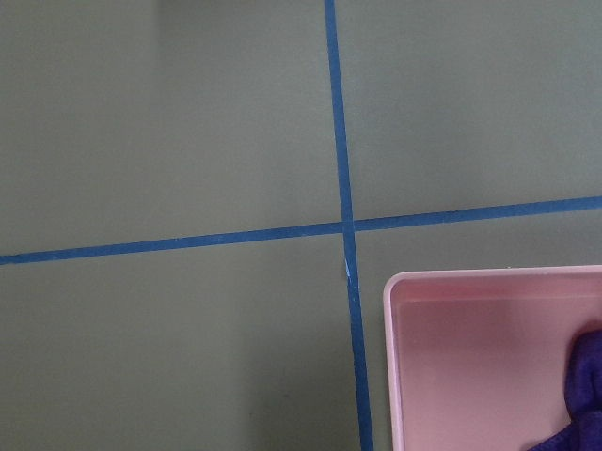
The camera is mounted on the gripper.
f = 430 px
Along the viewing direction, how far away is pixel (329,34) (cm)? 43.7 centimeters
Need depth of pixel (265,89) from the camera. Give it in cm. 43.5 centimeters
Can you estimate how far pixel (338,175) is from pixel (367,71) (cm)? 10.8 centimeters
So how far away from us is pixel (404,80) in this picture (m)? 0.412 meters
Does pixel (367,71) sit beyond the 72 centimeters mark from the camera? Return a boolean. false
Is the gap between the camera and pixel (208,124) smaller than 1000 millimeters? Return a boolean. true
